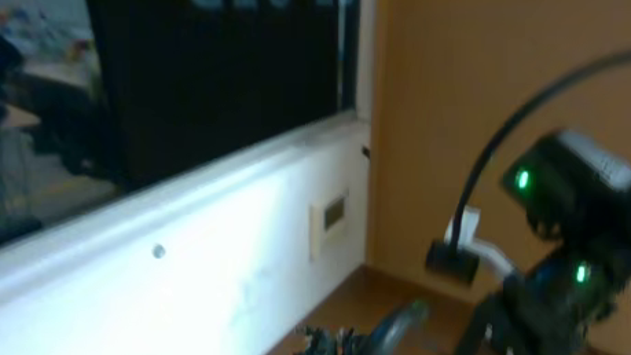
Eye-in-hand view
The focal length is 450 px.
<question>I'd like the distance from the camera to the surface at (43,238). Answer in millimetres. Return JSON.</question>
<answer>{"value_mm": 497}</answer>
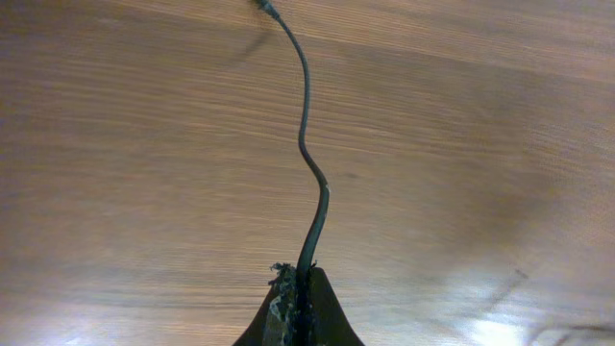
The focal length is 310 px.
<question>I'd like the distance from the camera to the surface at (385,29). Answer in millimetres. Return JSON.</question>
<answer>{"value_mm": 314}</answer>
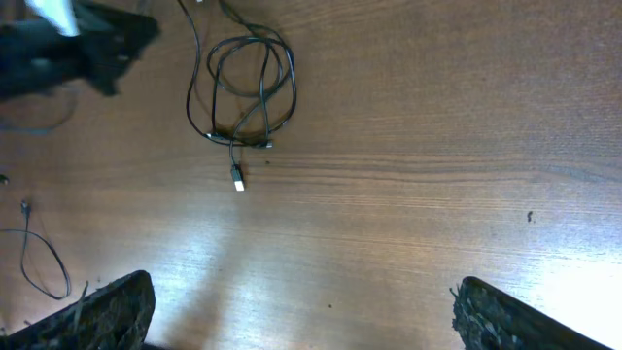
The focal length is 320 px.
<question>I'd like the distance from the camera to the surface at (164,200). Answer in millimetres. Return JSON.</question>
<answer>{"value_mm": 489}</answer>
